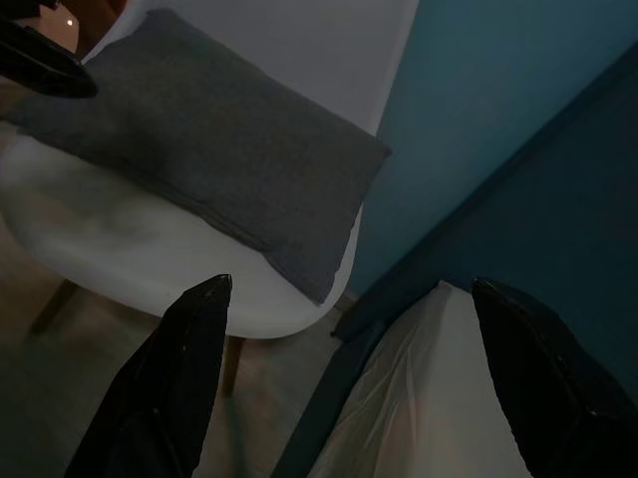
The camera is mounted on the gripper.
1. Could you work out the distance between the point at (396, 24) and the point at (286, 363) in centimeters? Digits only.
72.0
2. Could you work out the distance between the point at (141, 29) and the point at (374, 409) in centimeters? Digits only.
59.7
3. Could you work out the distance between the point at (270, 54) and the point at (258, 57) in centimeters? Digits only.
1.9
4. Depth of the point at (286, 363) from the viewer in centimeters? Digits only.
91.9
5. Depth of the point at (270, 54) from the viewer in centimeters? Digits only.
59.7
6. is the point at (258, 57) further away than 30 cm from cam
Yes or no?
Yes
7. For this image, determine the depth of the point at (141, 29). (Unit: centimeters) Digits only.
52.2
